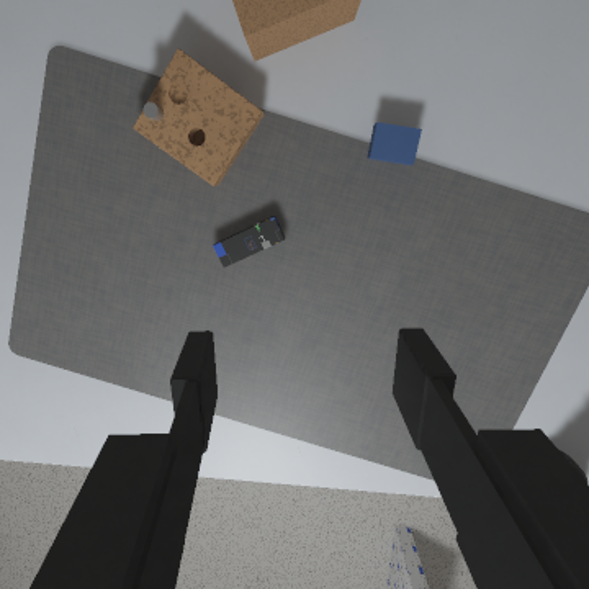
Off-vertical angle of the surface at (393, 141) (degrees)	90
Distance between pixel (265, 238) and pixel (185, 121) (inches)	5.2
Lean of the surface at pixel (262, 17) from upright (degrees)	89
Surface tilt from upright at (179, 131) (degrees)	89
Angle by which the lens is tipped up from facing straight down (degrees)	16
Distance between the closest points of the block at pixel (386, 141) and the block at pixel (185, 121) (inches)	4.2
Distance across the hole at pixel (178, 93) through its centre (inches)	0.7
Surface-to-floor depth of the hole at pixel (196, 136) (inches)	0.7
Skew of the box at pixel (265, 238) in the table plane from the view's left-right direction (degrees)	25
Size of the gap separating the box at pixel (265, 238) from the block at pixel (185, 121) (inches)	2.0
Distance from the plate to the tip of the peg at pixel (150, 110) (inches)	0.7
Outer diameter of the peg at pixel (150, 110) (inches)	0.5
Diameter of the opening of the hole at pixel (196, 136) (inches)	0.6
